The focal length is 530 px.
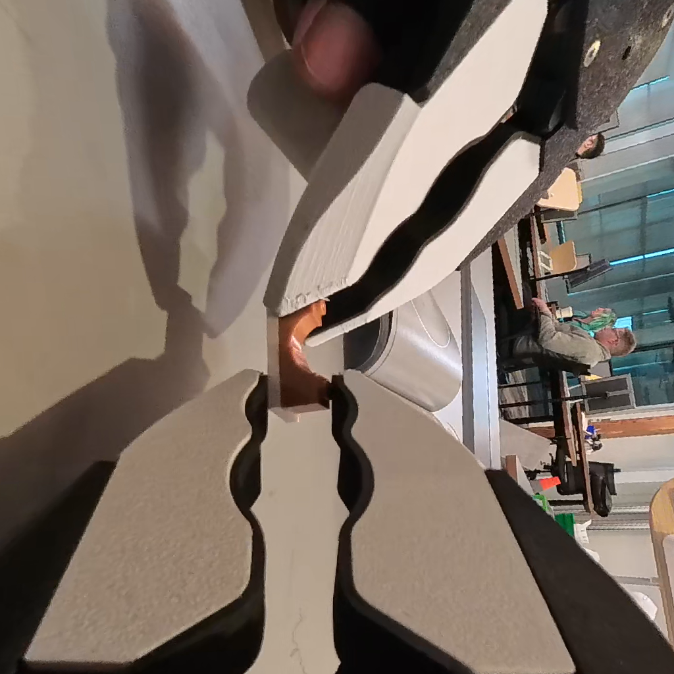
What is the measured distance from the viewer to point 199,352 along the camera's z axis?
0.550 ft

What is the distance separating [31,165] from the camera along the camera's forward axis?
4.97 inches

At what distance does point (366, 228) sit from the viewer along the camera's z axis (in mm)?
129

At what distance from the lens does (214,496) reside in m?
0.083

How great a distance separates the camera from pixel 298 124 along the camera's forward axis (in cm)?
14.3

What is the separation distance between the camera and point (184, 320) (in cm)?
16.4

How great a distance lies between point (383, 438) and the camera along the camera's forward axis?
0.335ft

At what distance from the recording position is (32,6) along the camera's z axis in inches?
5.40
